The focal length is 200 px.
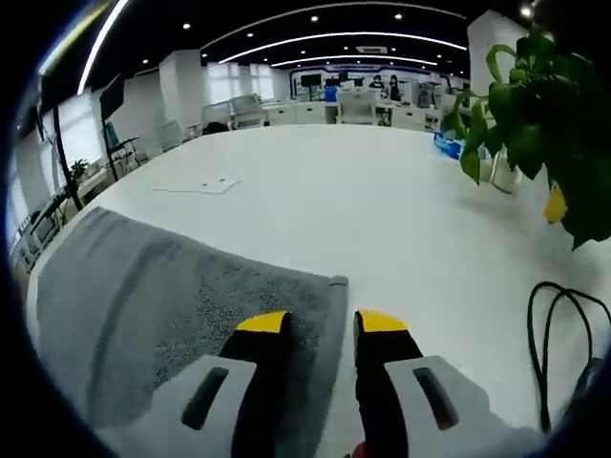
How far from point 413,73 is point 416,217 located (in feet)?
22.57

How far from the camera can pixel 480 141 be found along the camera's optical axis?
18.0 centimetres

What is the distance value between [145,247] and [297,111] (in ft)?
8.42

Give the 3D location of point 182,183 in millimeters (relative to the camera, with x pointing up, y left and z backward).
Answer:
(80, 276, -348)

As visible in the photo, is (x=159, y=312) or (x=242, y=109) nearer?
(x=159, y=312)

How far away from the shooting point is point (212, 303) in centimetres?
13.0

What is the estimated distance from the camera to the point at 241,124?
2467mm

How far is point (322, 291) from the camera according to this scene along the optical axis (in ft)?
0.46

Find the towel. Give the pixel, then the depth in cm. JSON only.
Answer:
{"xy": [172, 305], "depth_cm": 12.7}

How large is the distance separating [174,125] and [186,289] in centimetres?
367.2

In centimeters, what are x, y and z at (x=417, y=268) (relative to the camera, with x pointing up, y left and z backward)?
(-3.9, -8.6, -15.4)

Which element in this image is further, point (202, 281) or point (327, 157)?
point (327, 157)

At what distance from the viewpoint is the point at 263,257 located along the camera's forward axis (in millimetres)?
176

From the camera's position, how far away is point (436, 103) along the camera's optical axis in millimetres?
2233

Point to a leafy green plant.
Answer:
(544,114)

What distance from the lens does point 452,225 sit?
0.20 m

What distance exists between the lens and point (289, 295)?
0.449ft

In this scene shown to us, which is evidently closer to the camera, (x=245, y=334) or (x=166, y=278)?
(x=245, y=334)

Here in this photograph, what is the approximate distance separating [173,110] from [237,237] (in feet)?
15.26
